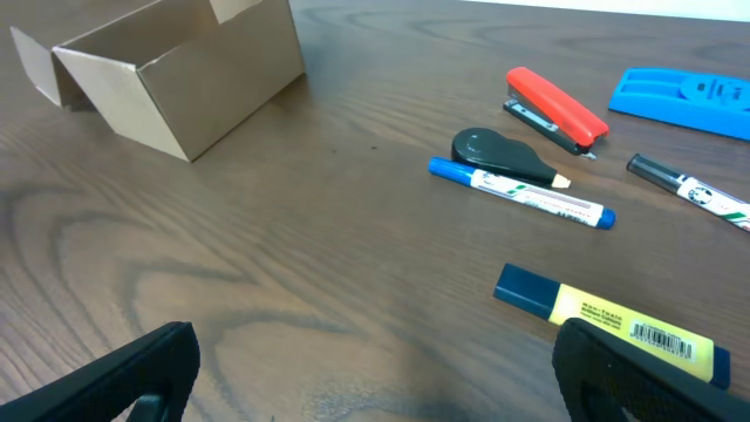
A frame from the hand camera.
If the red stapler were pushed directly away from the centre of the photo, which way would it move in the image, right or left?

Right.

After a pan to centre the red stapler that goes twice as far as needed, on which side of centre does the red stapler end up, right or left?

Left.

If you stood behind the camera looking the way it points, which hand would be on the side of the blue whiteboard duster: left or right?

Right.

